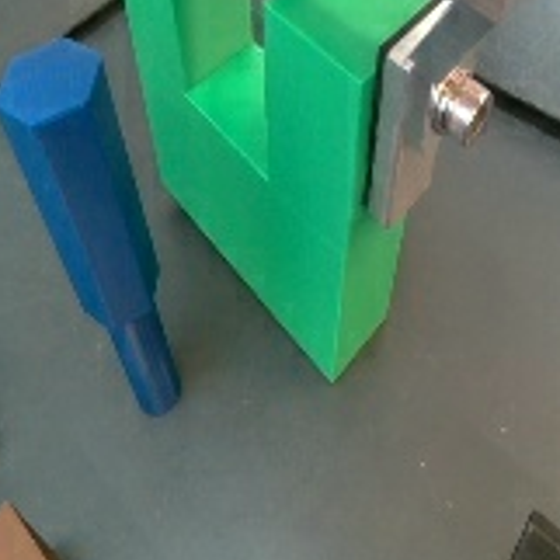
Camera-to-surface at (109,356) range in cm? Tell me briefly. Somewhere near 20.1 cm.
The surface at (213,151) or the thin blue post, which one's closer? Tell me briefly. Closer: the thin blue post
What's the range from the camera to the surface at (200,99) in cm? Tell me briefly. 19.2 cm.
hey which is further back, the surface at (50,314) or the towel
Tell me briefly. The camera can't see the towel from here.
